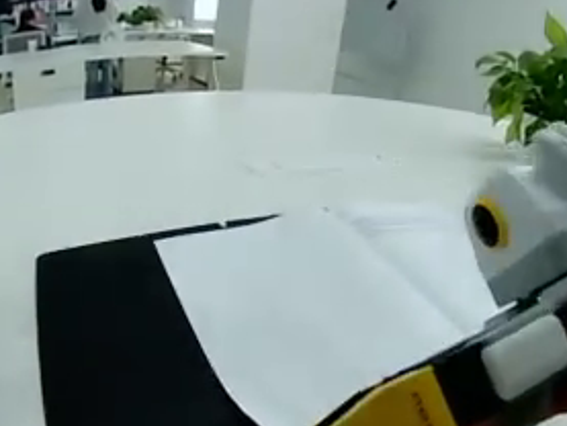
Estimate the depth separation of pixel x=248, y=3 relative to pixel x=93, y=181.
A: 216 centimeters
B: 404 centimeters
A: 216 centimeters
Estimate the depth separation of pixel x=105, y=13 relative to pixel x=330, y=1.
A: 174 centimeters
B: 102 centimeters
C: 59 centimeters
B: 102 centimeters
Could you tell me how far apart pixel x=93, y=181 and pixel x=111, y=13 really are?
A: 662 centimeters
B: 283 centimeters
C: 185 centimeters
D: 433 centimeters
D: 433 centimeters
